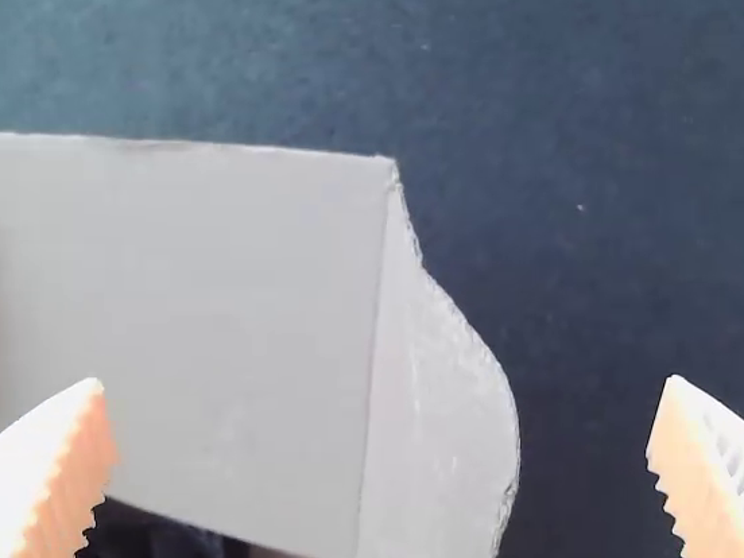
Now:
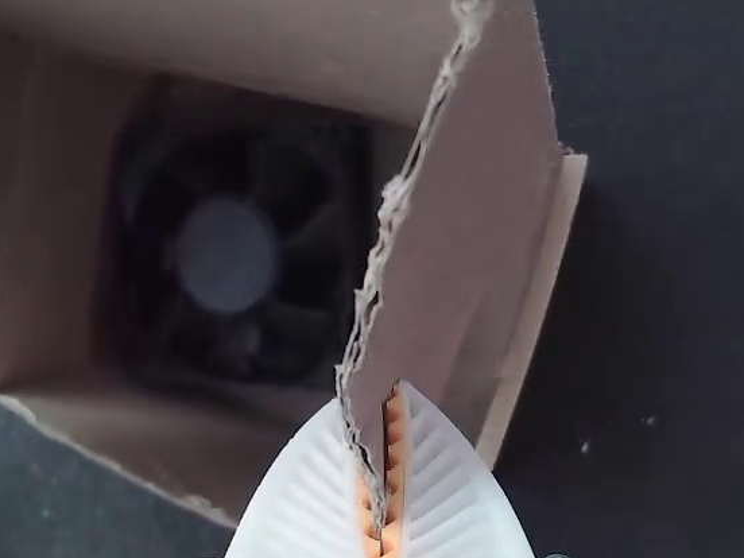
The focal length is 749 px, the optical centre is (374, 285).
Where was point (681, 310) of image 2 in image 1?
out of view
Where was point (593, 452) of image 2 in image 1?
out of view
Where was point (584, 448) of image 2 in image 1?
out of view
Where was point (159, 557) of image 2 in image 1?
out of view
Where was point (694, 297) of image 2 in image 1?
out of view
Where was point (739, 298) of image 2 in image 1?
out of view
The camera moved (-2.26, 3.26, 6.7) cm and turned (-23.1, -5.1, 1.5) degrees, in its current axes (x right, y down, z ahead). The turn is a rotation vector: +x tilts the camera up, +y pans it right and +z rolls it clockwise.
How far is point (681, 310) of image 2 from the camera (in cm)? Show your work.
Same point in image 1: out of view, so can't triangulate
Estimated depth ≈ 24.8 cm
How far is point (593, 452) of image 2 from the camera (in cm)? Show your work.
Same point in image 1: out of view, so can't triangulate
Estimated depth ≈ 26.1 cm
